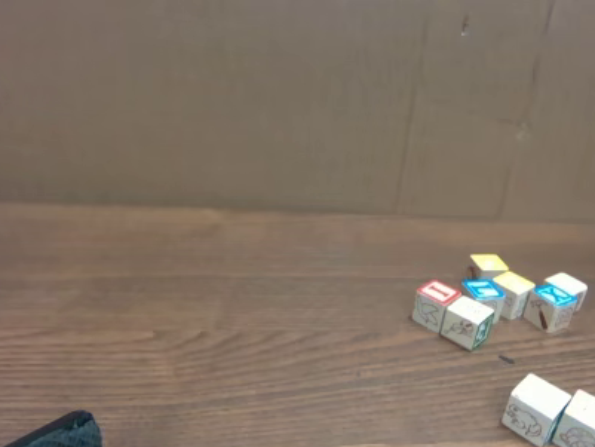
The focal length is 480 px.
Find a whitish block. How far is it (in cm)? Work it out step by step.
Pixel: (539, 400)
Endpoints: (521, 434), (548, 383)
Apparent size = sqrt((548 - 521)^2 + (434 - 383)^2) = 58 px
Actual size: about 3.9 cm
Depth = focal length * actual size / apparent size = 480 * 3.9 / 58 = 32.3 cm
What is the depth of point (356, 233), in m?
0.580
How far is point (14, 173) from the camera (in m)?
0.568
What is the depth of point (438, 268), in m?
0.522
